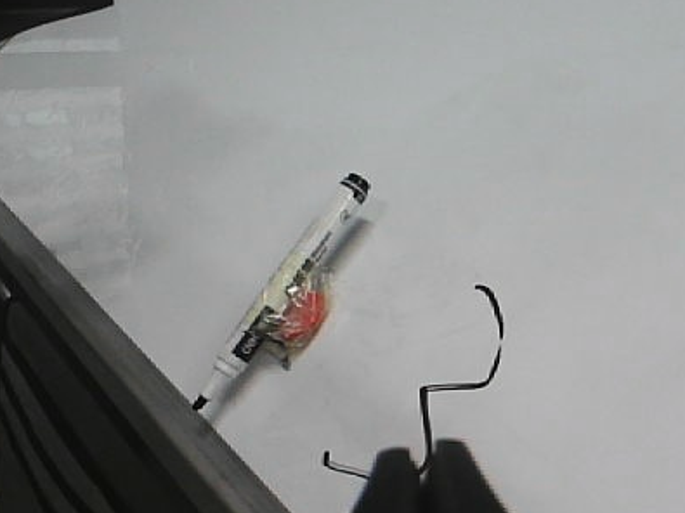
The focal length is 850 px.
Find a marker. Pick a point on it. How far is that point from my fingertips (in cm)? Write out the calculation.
Where the fingertips would meet: at (431, 506), depth ≈ 11.7 cm
Marker: at (321, 234), depth ≈ 41.7 cm
Forward = object depth - fingertip depth = 41.7 - 11.7 = 30.0 cm
Right of the fingertips ≈ -5.2 cm
Down from the fingertips ≈ -5.2 cm
Total distance = √(forward² + right² + down²) = √(30.0² + (-5.2)² + (-5.2)²) = 30.9 cm
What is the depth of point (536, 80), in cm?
44.7
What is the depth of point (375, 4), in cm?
56.4
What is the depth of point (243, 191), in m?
0.514
